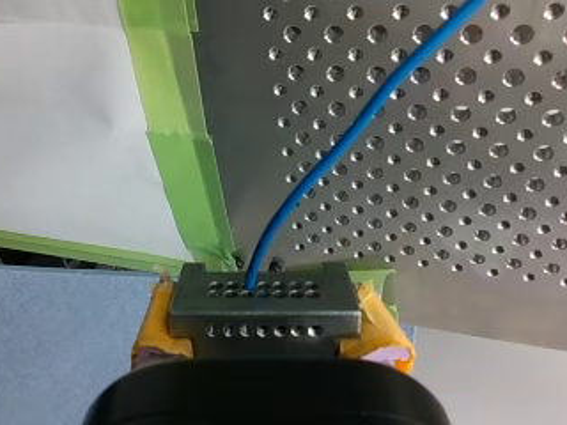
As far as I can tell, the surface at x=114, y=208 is 40cm from the camera.
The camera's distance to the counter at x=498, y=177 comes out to 29cm.
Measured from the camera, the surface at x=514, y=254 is 32cm away.
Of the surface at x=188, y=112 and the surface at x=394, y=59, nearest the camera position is the surface at x=394, y=59.
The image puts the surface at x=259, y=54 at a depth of 28cm.
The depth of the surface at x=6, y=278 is 48cm.
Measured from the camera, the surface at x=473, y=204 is 30cm away.
